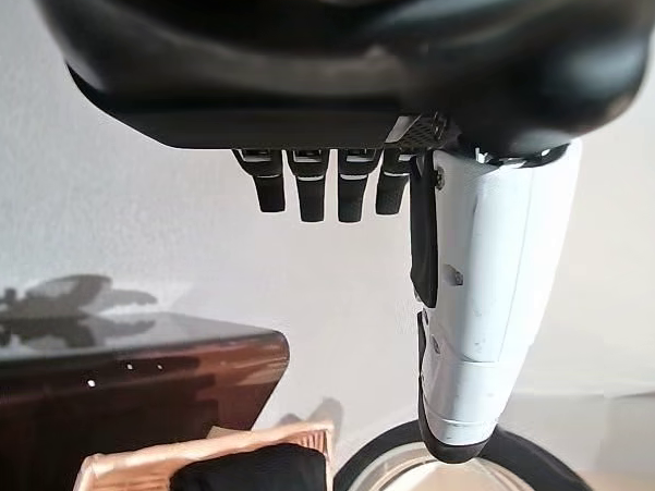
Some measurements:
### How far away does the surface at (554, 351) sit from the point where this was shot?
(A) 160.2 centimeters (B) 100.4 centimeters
(B)

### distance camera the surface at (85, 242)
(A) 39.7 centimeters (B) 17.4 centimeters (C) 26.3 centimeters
(A)

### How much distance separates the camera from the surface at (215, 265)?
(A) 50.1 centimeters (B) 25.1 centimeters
(A)

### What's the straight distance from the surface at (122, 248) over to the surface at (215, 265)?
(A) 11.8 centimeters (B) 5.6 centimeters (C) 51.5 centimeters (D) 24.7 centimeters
(A)

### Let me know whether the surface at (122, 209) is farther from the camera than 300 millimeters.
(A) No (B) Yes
(B)

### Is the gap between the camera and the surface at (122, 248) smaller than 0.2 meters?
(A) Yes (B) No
(B)

